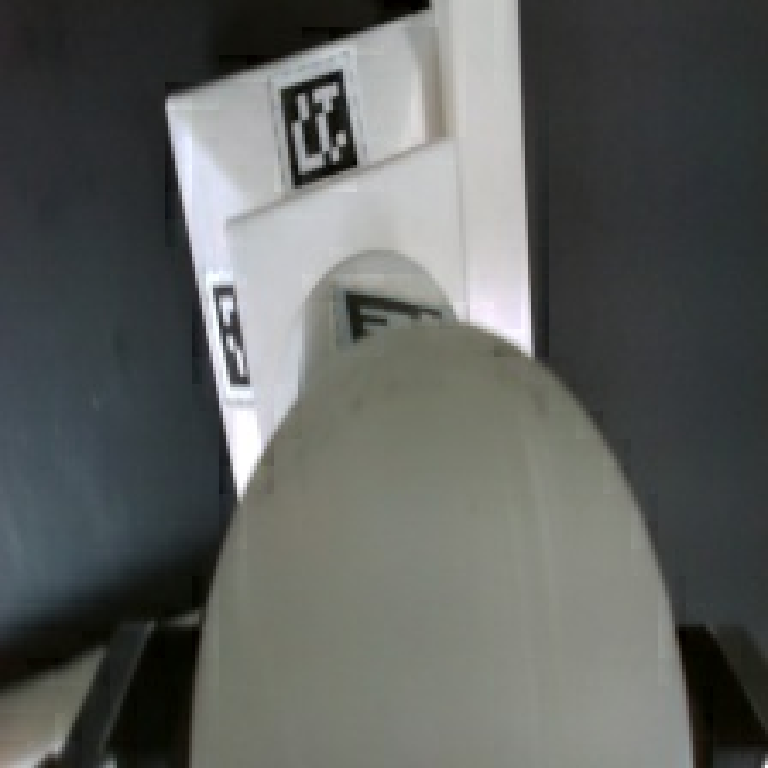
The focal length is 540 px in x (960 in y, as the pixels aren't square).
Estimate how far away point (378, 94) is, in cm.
17.8
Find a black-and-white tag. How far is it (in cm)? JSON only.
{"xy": [317, 104], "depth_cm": 17.6}
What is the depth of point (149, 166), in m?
0.185
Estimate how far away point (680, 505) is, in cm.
24.2
